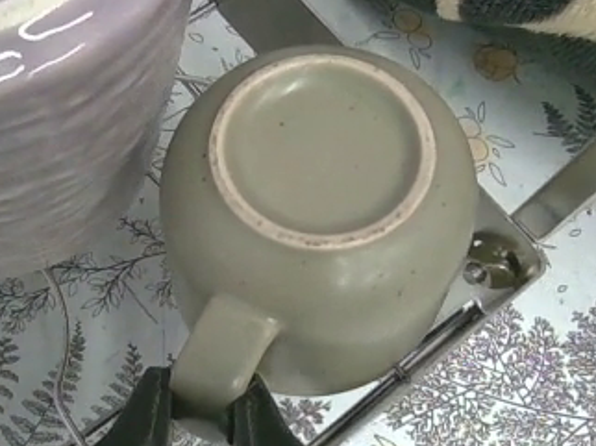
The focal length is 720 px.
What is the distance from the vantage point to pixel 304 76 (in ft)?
0.448

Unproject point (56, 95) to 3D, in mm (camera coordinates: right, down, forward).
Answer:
(-36, -19, 107)

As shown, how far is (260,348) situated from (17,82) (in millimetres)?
59

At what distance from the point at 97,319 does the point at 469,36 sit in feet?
0.622

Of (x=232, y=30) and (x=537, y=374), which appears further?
(x=232, y=30)

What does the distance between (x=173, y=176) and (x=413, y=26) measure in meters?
0.195

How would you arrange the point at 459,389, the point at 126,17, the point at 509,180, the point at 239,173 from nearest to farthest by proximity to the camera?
the point at 126,17
the point at 239,173
the point at 459,389
the point at 509,180

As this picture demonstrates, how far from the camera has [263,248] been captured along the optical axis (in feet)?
0.407

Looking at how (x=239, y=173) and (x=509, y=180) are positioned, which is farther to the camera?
(x=509, y=180)

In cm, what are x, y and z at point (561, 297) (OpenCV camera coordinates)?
(9.3, 2.7, 26.5)

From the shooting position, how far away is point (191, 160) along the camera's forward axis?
0.432 feet

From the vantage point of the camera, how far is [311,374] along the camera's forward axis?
0.449 feet

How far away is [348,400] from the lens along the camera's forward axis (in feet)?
0.747

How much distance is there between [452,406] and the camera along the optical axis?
23.7cm

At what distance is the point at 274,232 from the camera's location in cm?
12.4

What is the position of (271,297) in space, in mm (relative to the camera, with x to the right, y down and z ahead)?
(-5, 13, 124)

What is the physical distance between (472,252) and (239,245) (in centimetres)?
8.0

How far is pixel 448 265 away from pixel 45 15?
8.0cm

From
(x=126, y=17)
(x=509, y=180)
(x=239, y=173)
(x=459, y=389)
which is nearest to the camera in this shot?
(x=126, y=17)

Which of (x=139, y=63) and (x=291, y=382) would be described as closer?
(x=139, y=63)

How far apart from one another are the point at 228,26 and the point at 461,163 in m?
0.170

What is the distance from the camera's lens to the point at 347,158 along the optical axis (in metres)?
0.132

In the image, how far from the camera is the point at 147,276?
0.756 feet
